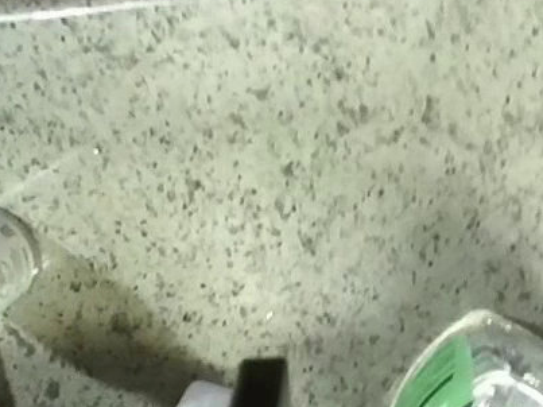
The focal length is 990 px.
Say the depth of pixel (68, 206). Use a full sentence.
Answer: In camera coordinates, pixel (68, 206) has a depth of 0.518 meters.
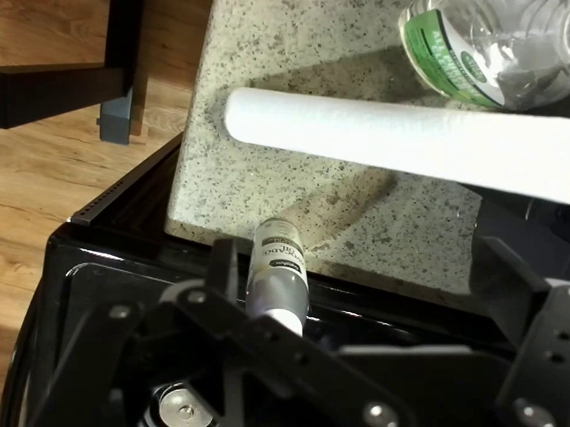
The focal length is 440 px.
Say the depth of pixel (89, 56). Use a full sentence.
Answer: In camera coordinates, pixel (89, 56) has a depth of 1.209 meters.
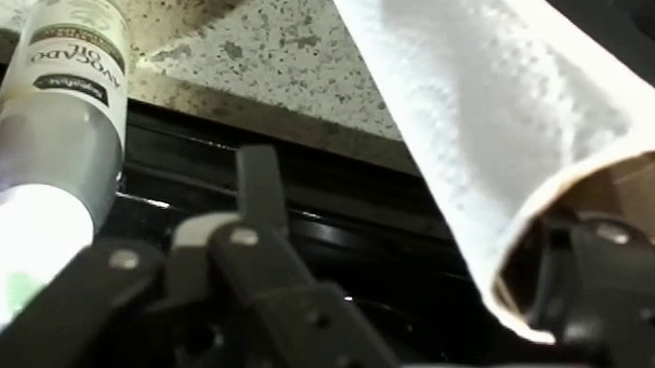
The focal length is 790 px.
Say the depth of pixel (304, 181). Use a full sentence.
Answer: In camera coordinates, pixel (304, 181) has a depth of 0.435 meters.
